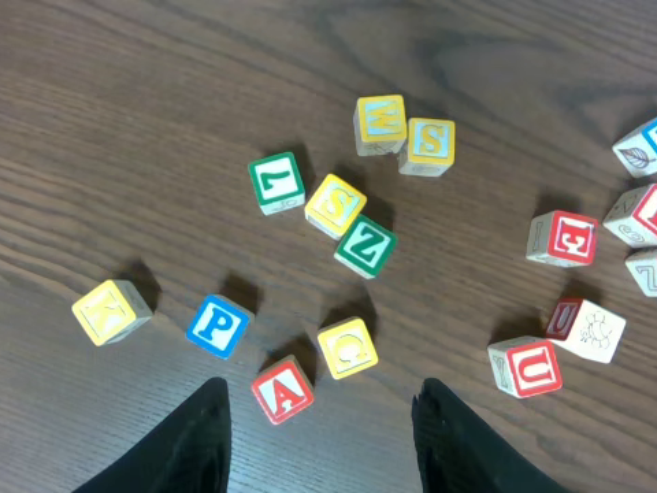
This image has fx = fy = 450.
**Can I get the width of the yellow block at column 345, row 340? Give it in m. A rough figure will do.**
0.03

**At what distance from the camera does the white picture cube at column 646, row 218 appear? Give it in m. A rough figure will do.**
0.29

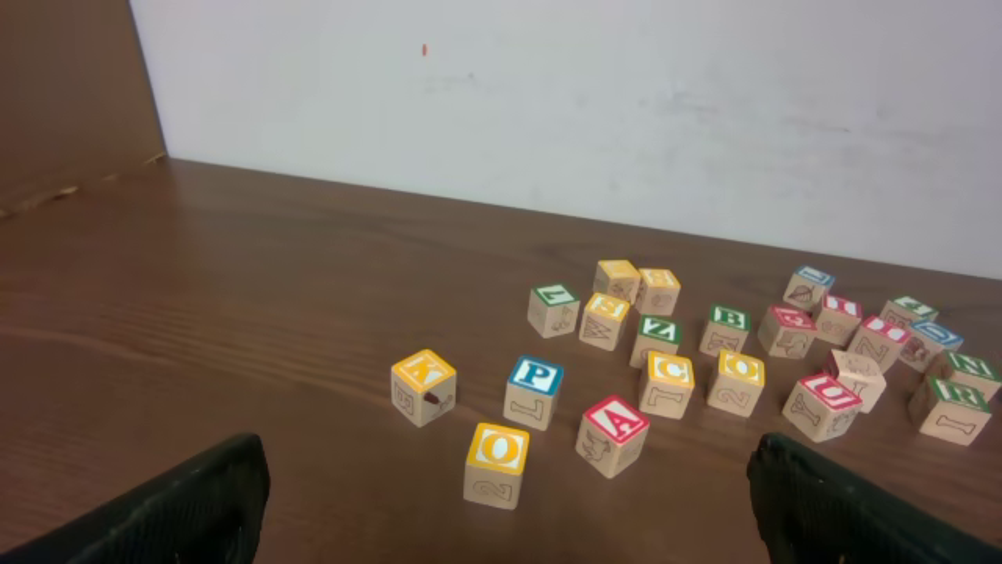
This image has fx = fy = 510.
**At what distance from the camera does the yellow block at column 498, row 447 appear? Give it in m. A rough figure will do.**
0.27

